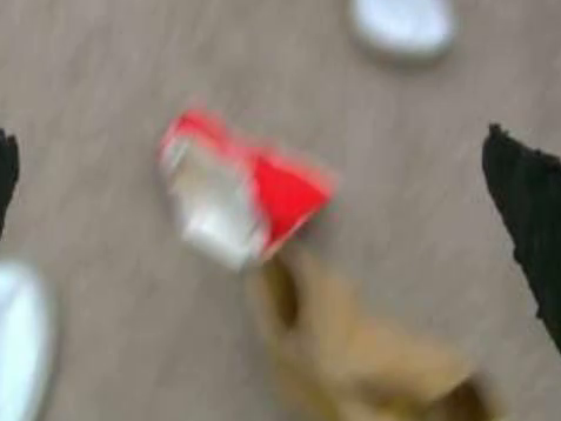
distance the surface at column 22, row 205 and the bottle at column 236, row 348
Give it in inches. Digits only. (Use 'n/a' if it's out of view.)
n/a
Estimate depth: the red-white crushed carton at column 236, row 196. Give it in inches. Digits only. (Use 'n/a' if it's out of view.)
18.5
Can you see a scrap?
Yep.
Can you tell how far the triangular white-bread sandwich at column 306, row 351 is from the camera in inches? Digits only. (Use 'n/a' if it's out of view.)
n/a
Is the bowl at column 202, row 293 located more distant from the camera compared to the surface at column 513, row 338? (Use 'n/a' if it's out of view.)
n/a
